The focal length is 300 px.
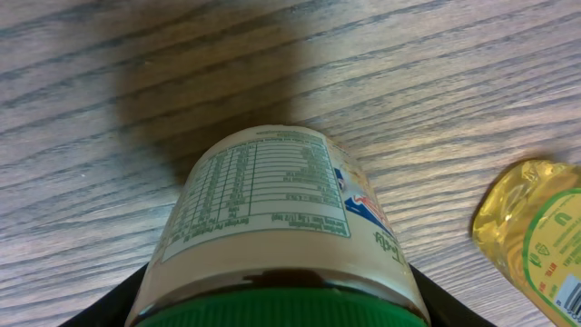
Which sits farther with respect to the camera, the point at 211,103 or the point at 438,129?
the point at 438,129

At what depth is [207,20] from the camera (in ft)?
0.288

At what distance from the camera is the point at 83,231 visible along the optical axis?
0.364 feet

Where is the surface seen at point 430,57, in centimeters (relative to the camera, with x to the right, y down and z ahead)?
(5.2, -3.8, 10.6)

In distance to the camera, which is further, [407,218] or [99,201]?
[407,218]

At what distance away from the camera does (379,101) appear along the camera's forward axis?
110mm

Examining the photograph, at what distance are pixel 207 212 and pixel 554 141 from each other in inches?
6.22

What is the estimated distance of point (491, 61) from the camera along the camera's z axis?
0.365ft

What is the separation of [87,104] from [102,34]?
2.2cm

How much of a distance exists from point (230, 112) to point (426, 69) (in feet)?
0.239

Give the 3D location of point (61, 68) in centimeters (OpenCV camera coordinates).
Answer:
(-6.7, -2.8, 8.6)

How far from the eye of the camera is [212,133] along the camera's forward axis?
103 millimetres

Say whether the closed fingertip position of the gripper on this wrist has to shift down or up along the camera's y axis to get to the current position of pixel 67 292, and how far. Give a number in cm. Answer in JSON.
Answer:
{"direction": "down", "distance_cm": 2.0}

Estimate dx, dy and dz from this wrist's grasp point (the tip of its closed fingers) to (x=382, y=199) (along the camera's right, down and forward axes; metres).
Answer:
(0.043, -0.018, 0.037)

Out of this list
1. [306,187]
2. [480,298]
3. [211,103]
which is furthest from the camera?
[480,298]

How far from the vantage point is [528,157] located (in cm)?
13.7

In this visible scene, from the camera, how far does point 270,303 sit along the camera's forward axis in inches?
2.02

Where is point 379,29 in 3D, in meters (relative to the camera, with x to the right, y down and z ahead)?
(0.030, -0.044, 0.098)

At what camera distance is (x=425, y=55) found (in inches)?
4.15

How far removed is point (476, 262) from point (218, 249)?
6.47 inches

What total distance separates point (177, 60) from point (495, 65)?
11.6cm

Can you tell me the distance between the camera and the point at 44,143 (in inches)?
3.71

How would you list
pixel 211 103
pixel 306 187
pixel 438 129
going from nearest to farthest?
pixel 306 187
pixel 211 103
pixel 438 129

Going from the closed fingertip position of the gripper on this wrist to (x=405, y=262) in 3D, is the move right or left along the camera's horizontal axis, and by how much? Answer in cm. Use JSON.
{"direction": "right", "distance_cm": 3.0}

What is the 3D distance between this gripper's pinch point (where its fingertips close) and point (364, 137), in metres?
0.058

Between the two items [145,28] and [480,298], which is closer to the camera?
[145,28]

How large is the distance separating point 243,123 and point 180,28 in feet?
0.115
